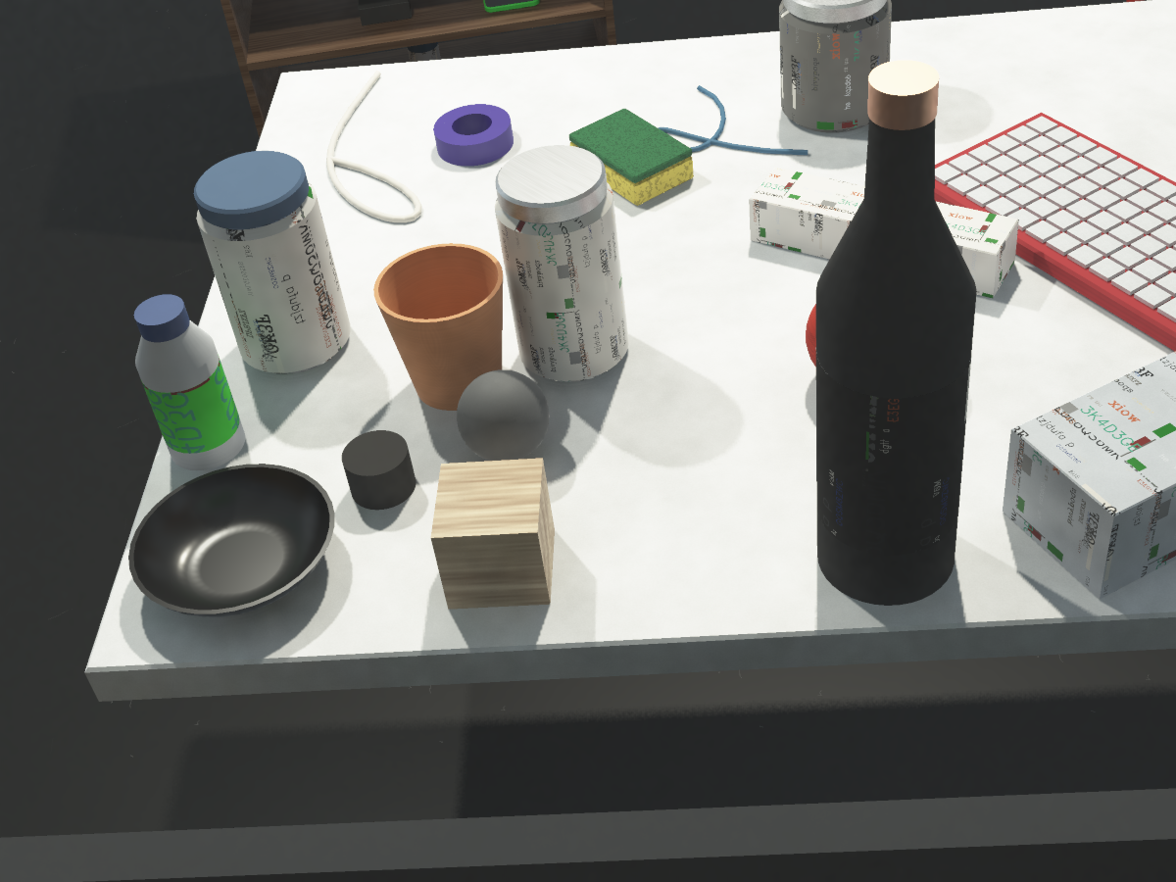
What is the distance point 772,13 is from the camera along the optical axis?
8.991 ft

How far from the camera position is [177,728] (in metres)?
1.693

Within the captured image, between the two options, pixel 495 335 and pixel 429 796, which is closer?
pixel 495 335

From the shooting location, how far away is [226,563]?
3.009 feet

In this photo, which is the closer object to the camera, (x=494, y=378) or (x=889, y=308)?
(x=889, y=308)

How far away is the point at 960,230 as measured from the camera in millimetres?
1030

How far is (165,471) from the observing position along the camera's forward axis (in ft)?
3.246

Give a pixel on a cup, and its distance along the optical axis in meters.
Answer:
[449,340], 0.954 meters

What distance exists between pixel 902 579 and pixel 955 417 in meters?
0.107

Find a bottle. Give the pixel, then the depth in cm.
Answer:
(893, 363), 73.2 cm

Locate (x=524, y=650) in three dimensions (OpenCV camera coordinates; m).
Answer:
(-0.035, 0.115, 0.853)

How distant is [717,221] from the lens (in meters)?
1.129

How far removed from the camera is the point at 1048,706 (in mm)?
1598

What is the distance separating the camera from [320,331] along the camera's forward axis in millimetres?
1032

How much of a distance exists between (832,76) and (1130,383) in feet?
1.317

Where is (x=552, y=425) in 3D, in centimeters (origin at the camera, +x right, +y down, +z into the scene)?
(-2.3, -1.0, 98.4)

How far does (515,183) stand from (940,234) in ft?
1.014

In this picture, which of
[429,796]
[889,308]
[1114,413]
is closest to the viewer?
[889,308]

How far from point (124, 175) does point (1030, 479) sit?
6.674 feet
